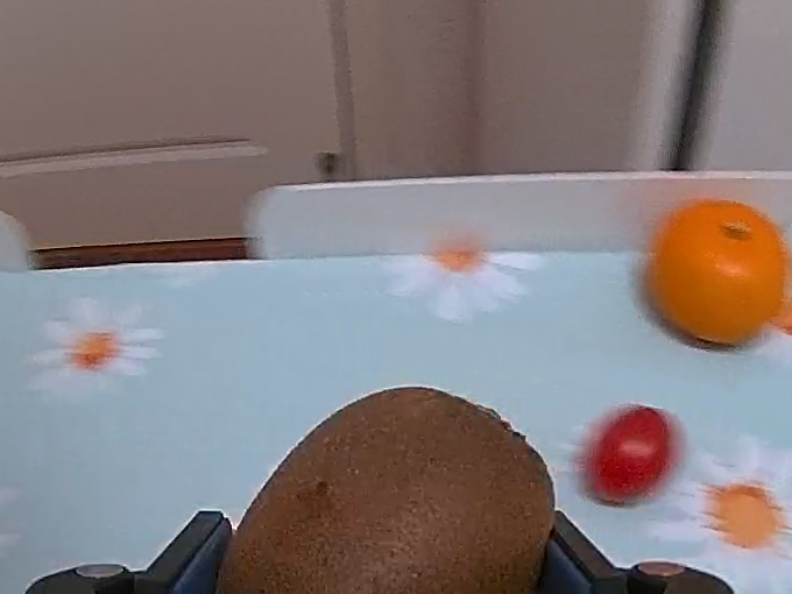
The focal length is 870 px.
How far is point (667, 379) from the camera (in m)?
0.32
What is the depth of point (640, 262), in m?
0.36
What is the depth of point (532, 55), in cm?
73.1
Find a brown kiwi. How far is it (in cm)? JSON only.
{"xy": [390, 551], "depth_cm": 11.3}
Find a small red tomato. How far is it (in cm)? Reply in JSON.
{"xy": [629, 455], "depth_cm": 27.0}
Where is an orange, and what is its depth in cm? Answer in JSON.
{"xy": [720, 256], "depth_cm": 31.0}
